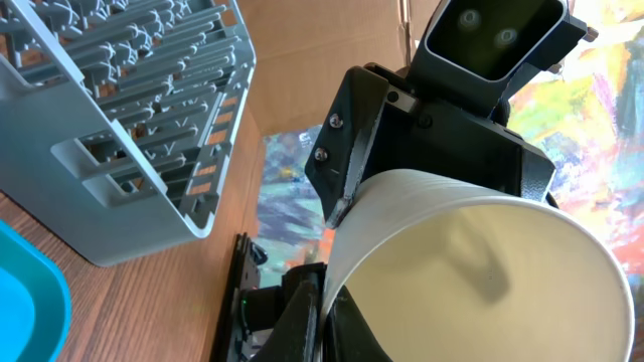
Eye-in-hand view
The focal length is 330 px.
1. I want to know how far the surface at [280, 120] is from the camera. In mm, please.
Roughly 904 millimetres.
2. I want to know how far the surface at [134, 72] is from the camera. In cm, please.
Roughly 38.1 centimetres.
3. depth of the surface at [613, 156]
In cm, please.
Roughly 103.8 centimetres.
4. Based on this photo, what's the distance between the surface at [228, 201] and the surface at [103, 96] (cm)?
Roughly 30.1 centimetres.
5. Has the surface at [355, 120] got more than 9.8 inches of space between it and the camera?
No.
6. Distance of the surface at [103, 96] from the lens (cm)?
Roughly 34.4 centimetres.
